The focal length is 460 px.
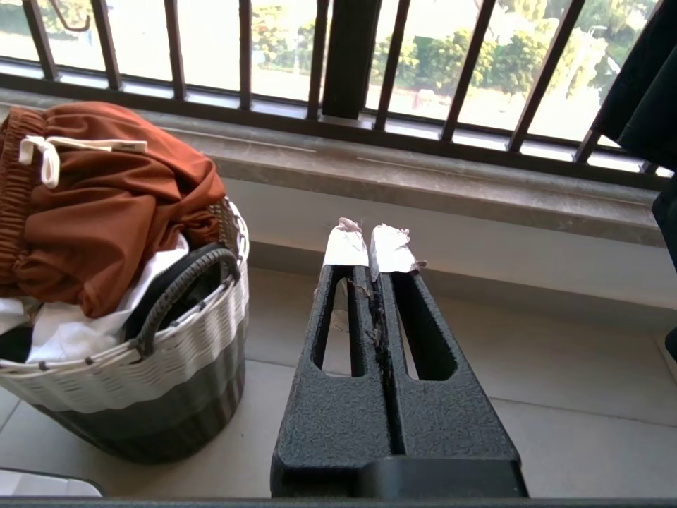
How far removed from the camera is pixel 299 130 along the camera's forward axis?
0.876m

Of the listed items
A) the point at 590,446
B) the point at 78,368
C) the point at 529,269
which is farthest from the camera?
the point at 529,269

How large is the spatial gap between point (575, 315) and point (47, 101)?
1193mm

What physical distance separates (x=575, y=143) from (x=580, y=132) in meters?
0.024

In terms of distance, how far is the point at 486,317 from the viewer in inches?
39.50

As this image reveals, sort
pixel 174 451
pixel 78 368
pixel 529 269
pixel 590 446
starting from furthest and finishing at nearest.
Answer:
1. pixel 529 269
2. pixel 590 446
3. pixel 174 451
4. pixel 78 368

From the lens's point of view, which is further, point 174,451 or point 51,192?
point 174,451

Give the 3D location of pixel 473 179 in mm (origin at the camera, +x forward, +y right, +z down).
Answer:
(882, 259, -143)

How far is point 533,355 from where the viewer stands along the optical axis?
0.948 metres

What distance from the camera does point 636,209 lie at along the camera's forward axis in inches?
34.35

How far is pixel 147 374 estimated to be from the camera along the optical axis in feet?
1.597

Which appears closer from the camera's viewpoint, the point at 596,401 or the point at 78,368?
the point at 78,368

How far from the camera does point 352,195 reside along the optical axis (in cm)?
85.6

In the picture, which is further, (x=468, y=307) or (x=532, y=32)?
(x=468, y=307)

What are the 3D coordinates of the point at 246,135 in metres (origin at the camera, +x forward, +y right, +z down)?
(0.892, -0.178, -0.232)

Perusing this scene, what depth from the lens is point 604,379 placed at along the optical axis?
0.926 m

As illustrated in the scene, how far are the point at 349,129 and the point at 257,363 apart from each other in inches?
18.61

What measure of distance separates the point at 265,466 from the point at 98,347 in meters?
0.389

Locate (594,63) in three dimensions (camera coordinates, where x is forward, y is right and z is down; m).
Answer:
(0.793, 0.443, -0.328)

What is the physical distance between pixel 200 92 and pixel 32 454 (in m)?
0.684

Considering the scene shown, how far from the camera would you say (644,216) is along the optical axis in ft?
2.808

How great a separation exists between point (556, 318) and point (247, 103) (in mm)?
799

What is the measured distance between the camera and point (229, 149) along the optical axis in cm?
86.7
